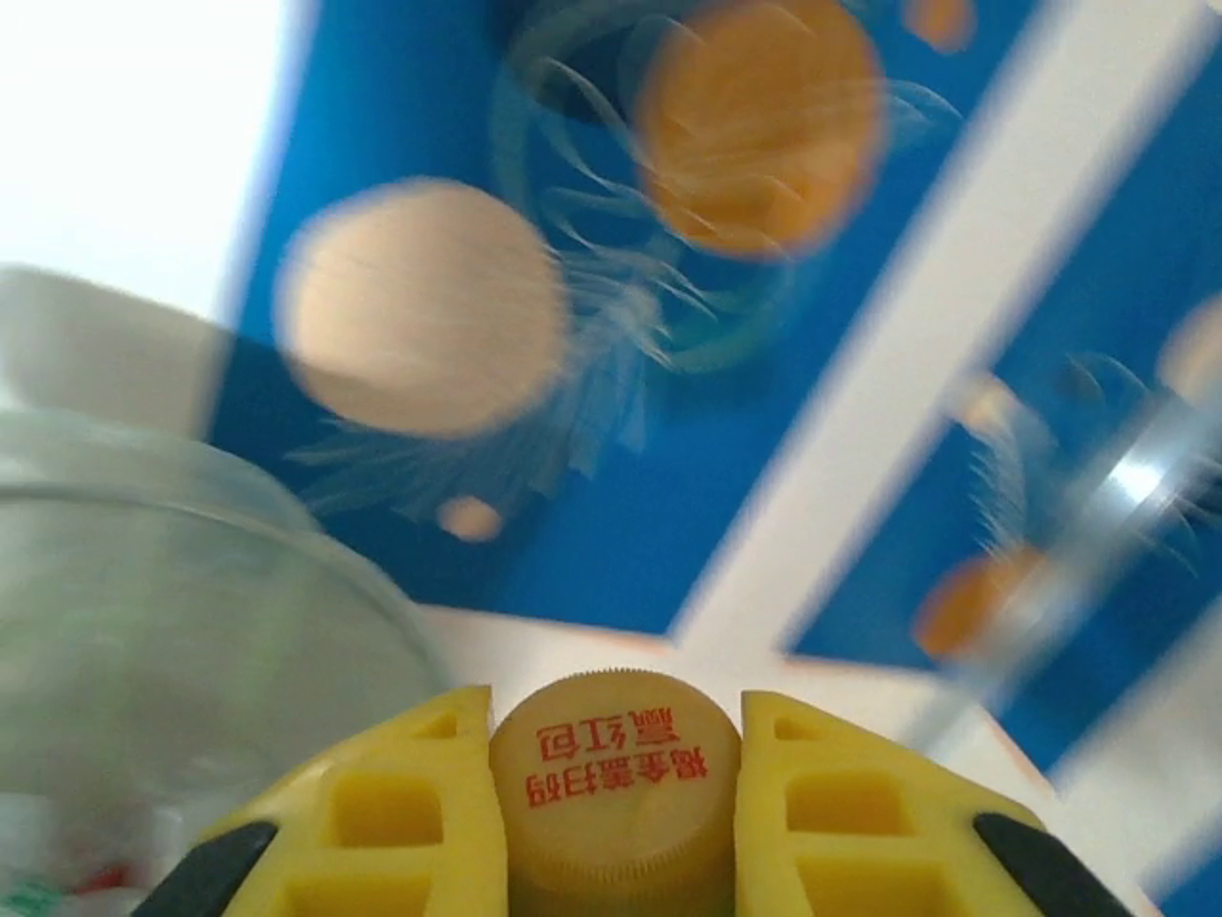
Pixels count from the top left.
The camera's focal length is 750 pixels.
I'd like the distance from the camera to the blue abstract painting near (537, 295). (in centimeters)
It's 48.4 centimetres away.
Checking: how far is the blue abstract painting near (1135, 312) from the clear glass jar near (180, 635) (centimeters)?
Somewhere around 75.3 centimetres.
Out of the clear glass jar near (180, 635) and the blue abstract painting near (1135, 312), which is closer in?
The clear glass jar is closer.
